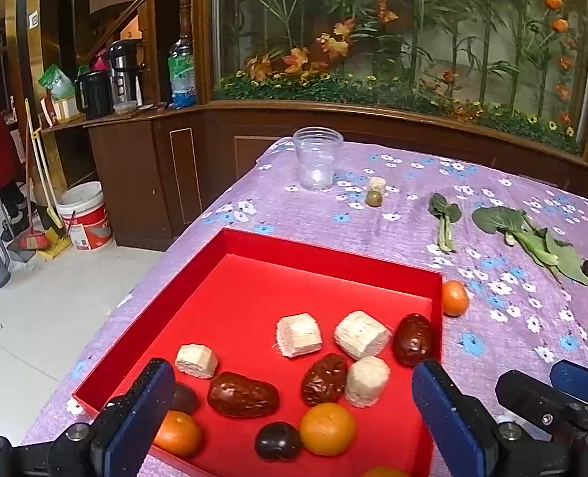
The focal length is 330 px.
1. Not the pixel distance, the real one: how far is the shallow red tray seen at (328, 253) from the point at (41, 341)? It may not be in the frame, in which case answer unknown.
approximately 1471 mm
